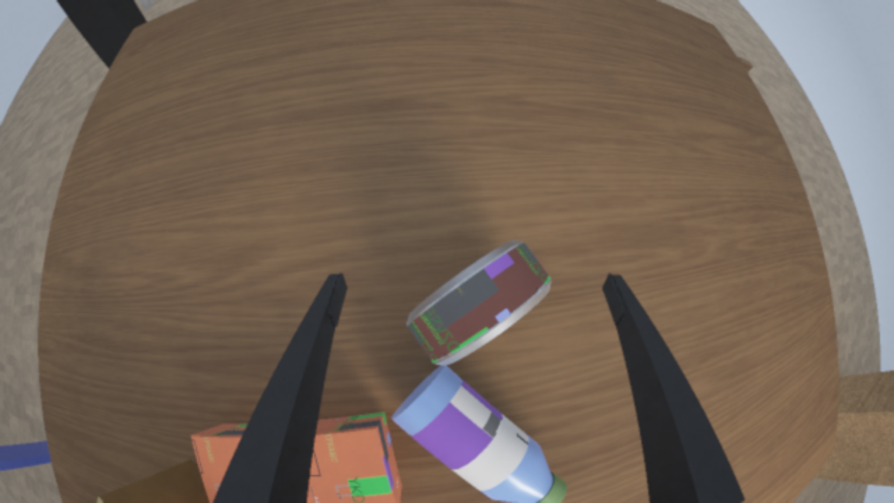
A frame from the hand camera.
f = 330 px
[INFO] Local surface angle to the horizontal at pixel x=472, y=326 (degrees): 25
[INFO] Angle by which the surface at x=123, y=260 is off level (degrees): 0
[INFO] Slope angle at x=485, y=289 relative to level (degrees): 5
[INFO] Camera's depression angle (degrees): 73
